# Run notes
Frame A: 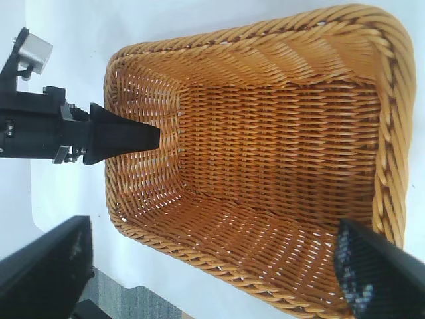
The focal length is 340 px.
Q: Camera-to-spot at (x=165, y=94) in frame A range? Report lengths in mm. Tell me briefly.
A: Depth: 368 mm.
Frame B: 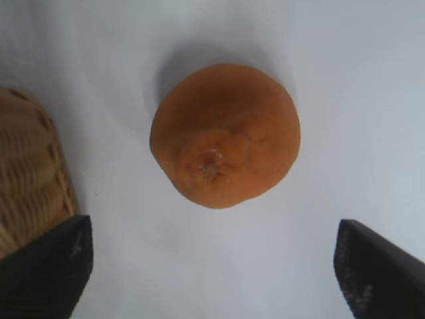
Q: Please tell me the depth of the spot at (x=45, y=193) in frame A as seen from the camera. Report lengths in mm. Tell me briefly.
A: 617 mm, roughly.
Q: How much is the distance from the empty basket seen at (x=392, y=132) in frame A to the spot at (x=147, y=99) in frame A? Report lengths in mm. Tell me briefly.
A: Estimated: 249 mm.
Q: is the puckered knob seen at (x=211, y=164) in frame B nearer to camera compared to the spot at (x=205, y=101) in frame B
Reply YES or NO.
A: YES.
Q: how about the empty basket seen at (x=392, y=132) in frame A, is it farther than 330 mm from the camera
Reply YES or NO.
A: NO.
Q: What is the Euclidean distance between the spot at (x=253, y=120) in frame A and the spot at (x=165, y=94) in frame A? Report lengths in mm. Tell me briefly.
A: Close to 107 mm.
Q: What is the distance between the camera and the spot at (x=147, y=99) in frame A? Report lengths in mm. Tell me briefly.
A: Estimated at 359 mm.
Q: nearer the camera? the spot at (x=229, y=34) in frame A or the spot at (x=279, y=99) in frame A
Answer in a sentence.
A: It looks like the spot at (x=229, y=34) in frame A is nearer.
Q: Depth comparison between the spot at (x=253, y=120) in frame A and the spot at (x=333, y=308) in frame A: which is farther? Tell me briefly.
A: The spot at (x=253, y=120) in frame A is further.
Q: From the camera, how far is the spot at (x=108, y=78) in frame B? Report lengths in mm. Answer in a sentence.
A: The spot at (x=108, y=78) in frame B sits about 230 mm away.
